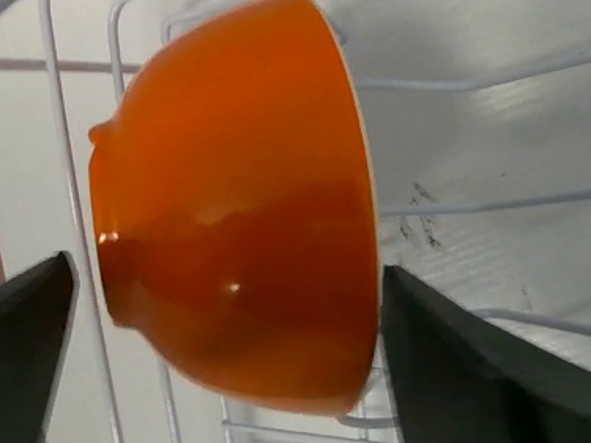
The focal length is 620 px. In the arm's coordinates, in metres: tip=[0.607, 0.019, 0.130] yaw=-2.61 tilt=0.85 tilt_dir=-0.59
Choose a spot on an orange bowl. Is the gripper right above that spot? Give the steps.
Orange bowl: at (232, 194)
Where the gripper would land: (225, 275)
Error right in the picture: about 0.012 m
Error up in the picture: about 0.022 m
Picture right, in the arm's axes = (cos(yaw), sin(yaw)) = (cos(-2.61), sin(-2.61)) = (-0.862, -0.507)
Picture up, in the arm's axes = (-sin(yaw), cos(yaw)) = (0.507, -0.862)
Move = error right * picture right + error up * picture up = 0.012 * (-0.862, -0.507) + 0.022 * (0.507, -0.862) = (0.001, -0.025) m
Target = tip + move = (0.607, 0.019) + (0.001, -0.025) = (0.608, -0.006) m
Length of the move = sqrt(0.001^2 + (-0.025)^2) = 0.025 m
Lined up (within 0.02 m)? 0.025 >= 0.02, so no
